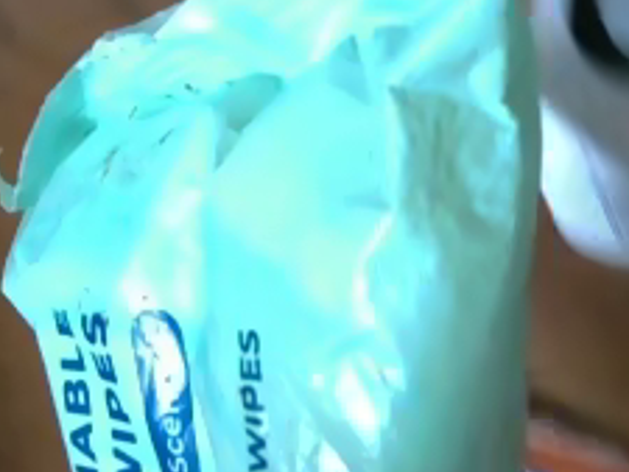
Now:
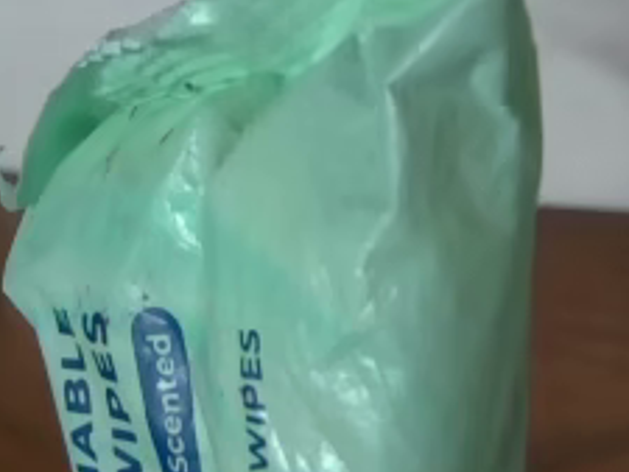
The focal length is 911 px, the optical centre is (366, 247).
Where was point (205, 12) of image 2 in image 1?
moved
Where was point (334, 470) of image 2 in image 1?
moved
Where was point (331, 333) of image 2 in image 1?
moved
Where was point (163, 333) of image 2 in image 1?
moved
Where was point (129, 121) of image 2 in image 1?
moved
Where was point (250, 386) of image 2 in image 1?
moved
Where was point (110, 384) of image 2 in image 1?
on the gripper
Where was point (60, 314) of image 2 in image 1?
on the gripper
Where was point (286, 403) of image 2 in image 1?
moved
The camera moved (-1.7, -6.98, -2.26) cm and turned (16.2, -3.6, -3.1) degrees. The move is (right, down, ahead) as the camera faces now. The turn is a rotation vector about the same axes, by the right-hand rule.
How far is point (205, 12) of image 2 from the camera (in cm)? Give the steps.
Same point in image 1: it moved, so can't triangulate
Estimated depth ≈ 8.8 cm
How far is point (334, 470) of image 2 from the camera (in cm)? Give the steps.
Same point in image 1: it moved, so can't triangulate
Estimated depth ≈ 6.6 cm
